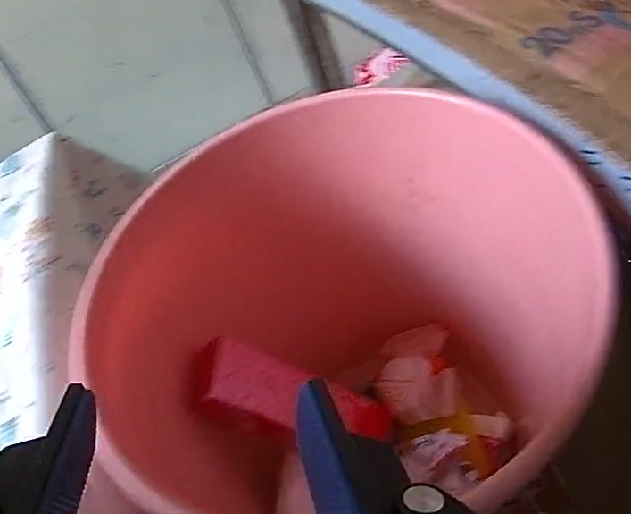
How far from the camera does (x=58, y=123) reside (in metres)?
0.910

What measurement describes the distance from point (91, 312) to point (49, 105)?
80.9 centimetres

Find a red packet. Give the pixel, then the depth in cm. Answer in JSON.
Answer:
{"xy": [266, 382], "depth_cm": 30.3}

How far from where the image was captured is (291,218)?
0.325 m

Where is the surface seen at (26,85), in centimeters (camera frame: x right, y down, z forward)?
(-49.8, -30.8, 83.7)

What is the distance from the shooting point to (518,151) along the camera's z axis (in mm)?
236

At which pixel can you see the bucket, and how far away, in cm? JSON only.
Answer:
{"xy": [335, 234], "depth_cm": 34.1}

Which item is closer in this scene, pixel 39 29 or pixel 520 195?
pixel 520 195

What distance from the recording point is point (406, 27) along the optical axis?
30.1 cm

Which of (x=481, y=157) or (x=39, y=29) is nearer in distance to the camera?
(x=481, y=157)

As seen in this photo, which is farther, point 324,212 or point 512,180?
point 324,212

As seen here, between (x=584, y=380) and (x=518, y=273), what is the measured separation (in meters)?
0.138

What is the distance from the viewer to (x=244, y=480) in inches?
11.09

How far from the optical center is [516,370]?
1.061 ft

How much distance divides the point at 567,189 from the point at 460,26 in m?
0.106

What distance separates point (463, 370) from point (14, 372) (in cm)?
28.6

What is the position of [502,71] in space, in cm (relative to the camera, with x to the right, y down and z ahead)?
(9.0, -8.4, 23.6)

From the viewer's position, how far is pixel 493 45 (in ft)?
0.790

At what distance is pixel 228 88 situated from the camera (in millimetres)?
1022
